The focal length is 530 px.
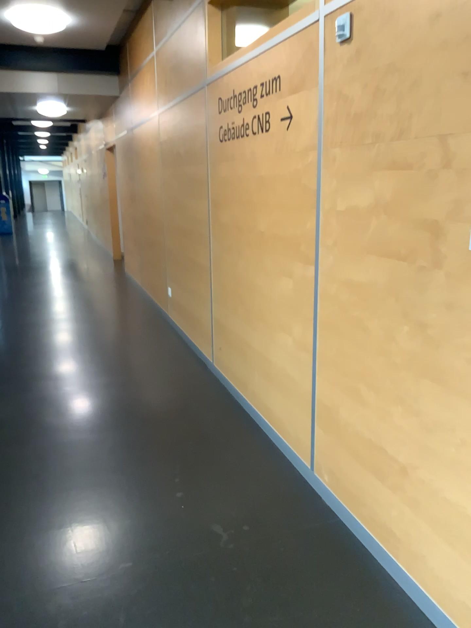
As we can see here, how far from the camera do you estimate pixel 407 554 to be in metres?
1.85

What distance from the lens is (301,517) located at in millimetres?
2289

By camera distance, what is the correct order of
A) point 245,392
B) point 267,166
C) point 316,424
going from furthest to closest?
point 245,392 > point 267,166 > point 316,424

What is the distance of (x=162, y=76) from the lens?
15.7 feet

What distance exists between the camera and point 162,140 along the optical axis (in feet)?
16.2

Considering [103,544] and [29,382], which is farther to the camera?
[29,382]

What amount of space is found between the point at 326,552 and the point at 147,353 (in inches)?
107

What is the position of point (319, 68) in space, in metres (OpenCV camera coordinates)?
(0.34, -0.96, 2.12)

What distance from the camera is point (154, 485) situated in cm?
255

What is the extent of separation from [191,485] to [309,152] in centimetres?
164

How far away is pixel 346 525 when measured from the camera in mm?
2211

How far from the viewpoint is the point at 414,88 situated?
1.59 metres

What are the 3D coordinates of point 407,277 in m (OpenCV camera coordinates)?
(0.56, -0.10, 1.71)

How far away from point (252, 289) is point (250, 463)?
98 cm

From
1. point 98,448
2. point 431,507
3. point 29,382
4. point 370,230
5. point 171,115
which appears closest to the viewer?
point 431,507

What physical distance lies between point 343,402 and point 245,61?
1.85 m

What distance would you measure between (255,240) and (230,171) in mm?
554

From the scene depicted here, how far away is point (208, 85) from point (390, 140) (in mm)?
2133

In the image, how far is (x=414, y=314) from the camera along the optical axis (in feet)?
5.55

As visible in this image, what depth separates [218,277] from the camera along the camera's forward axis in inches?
146

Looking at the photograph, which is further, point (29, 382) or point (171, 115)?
point (171, 115)

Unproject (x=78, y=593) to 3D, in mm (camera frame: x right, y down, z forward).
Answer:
(-558, 1025, 1878)

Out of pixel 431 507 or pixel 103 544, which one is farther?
pixel 103 544
